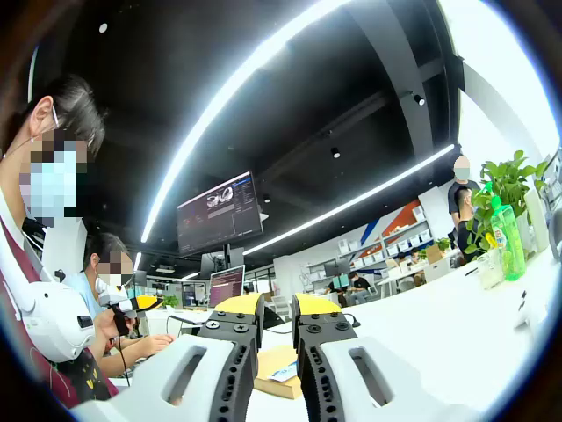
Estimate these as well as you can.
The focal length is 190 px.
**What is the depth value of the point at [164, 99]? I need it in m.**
Approximately 1.62 metres.

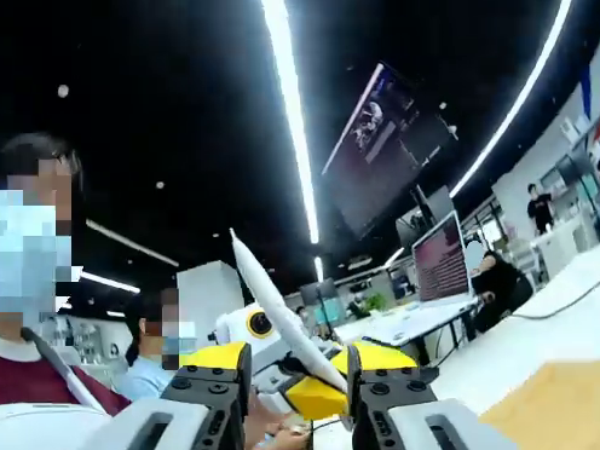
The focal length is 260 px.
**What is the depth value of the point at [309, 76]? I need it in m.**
Approximately 2.22 metres.

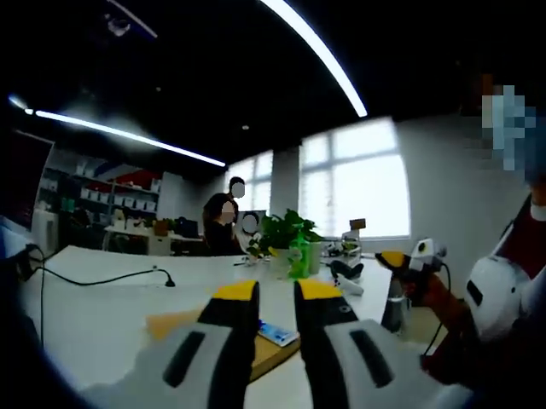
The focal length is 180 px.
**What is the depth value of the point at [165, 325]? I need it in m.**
Approximately 0.21 metres.

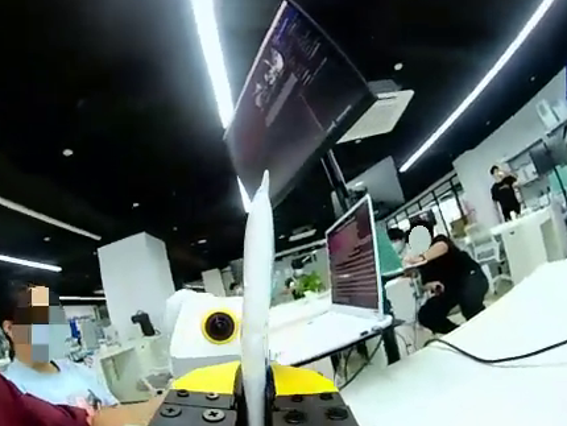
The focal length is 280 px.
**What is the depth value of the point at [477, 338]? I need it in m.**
Approximately 0.26 metres.

